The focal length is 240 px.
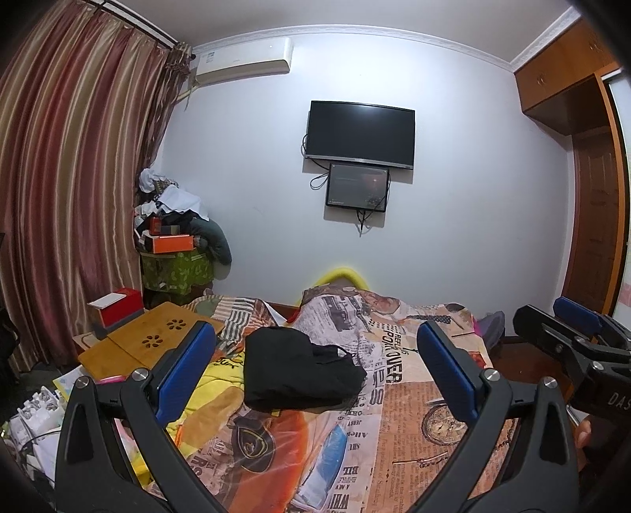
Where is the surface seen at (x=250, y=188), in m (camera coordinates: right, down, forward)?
(-0.486, -0.489, 1.697)

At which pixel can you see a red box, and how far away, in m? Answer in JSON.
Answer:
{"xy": [118, 306], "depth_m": 0.795}

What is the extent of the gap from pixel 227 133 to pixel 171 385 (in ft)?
6.483

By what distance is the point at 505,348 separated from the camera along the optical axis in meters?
1.489

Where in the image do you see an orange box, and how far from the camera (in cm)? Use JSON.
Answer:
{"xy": [174, 244], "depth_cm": 133.5}

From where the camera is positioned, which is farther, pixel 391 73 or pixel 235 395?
pixel 391 73

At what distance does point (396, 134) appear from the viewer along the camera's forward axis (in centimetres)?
141.0

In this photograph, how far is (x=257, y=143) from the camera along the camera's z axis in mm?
1628

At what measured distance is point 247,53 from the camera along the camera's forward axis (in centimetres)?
135.9

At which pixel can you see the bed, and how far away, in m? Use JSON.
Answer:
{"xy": [414, 426], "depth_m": 0.380}

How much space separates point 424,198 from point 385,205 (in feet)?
0.966

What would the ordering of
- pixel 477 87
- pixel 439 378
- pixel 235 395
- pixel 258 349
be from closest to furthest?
1. pixel 439 378
2. pixel 235 395
3. pixel 258 349
4. pixel 477 87

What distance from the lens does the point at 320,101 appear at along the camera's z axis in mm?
1442

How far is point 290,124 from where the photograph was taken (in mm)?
1566

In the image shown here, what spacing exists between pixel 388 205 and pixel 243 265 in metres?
1.158

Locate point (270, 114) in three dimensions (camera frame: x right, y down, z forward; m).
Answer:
(-0.343, -1.046, 1.573)

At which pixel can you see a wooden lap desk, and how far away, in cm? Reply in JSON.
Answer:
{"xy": [150, 343], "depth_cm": 62.9}

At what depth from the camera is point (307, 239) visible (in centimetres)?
170.2

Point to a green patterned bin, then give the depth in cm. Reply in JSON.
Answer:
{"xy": [178, 272], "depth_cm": 138.9}

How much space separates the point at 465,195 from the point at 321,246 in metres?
1.110

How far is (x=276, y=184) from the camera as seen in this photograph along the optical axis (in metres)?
1.665

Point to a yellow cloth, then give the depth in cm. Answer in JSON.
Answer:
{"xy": [213, 383], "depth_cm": 46.4}
